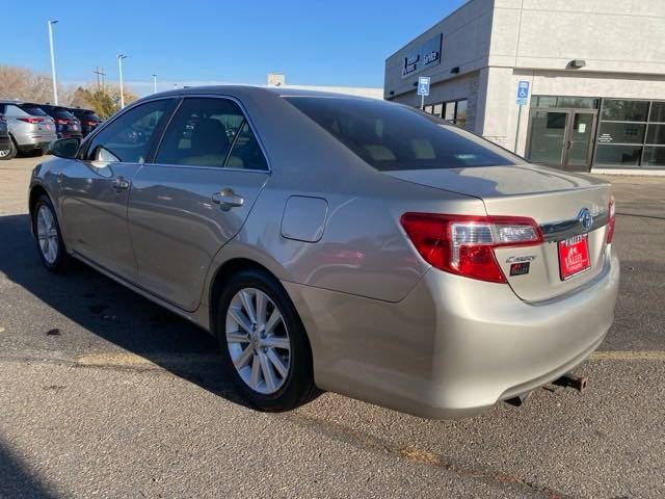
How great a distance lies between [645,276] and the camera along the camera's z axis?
18.2 feet

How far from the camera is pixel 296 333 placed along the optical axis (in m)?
2.48

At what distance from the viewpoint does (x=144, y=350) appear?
138 inches

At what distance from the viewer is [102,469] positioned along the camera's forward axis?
2.33 meters

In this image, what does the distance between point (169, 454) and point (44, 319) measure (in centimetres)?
210

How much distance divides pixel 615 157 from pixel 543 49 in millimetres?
4492

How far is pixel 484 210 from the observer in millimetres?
2023

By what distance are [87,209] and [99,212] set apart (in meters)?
0.24

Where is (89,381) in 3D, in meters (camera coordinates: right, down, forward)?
(-1.38, 0.75, 3.08)

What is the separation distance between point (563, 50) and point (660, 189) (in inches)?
229

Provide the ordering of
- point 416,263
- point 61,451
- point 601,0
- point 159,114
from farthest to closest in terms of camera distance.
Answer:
point 601,0 → point 159,114 → point 61,451 → point 416,263

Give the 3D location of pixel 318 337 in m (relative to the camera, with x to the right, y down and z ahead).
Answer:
(-0.06, 0.39, 2.38)

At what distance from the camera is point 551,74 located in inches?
707

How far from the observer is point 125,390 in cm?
299

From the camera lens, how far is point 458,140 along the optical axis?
316cm

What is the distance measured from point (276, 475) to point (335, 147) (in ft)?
4.87

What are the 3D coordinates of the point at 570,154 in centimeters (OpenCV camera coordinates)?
(818, -326, 1859)

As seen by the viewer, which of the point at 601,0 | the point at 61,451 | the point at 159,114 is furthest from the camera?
the point at 601,0

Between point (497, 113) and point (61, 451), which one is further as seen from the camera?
point (497, 113)

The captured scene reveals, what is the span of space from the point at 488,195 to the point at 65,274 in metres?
4.30

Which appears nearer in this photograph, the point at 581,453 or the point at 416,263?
the point at 416,263

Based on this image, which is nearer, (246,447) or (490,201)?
(490,201)

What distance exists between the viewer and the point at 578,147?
18.5 meters
